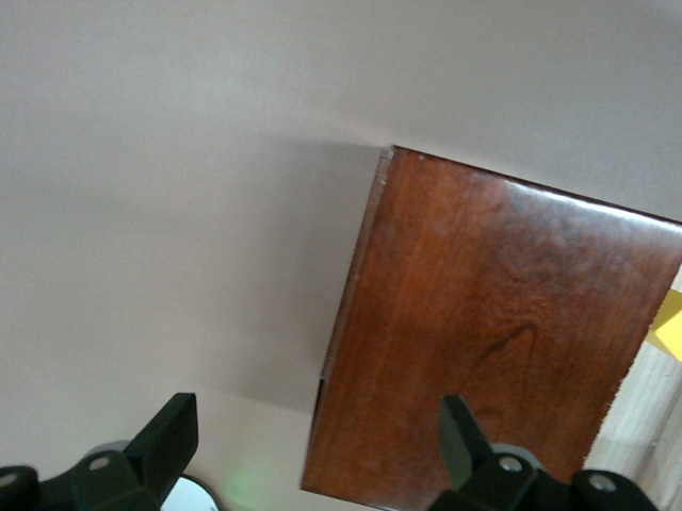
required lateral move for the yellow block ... right
